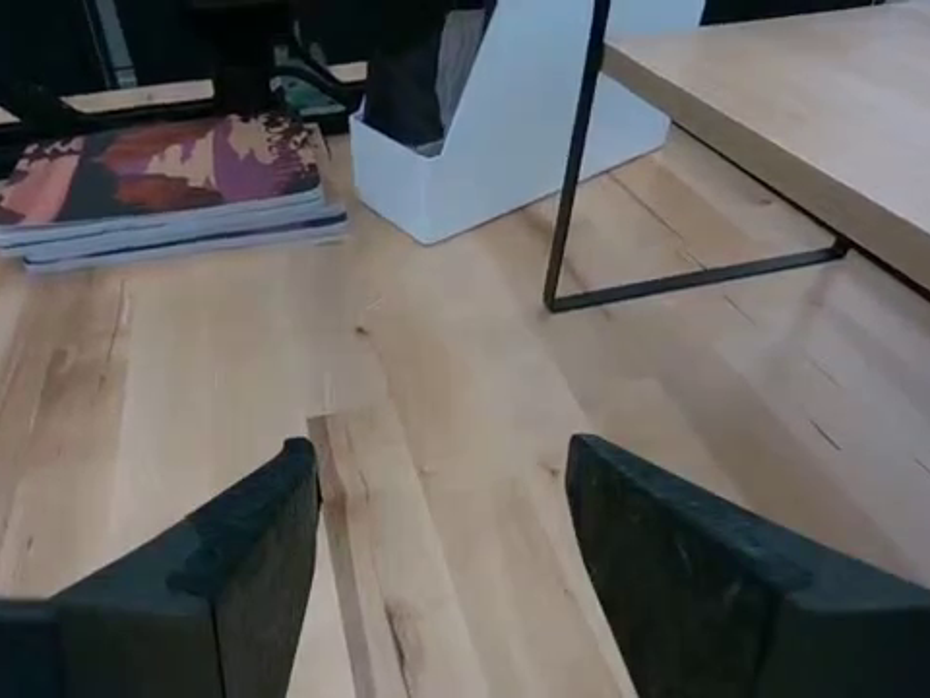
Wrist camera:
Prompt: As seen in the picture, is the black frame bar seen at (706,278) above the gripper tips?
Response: yes

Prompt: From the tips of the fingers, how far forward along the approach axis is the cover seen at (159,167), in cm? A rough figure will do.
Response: 38 centimeters

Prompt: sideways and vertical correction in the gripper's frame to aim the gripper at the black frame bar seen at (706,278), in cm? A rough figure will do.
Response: right by 18 centimeters / down by 4 centimeters

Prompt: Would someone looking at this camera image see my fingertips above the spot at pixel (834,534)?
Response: yes

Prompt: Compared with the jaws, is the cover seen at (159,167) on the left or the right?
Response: left

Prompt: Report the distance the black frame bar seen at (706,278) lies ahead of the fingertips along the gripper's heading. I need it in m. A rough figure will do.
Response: 0.28 meters

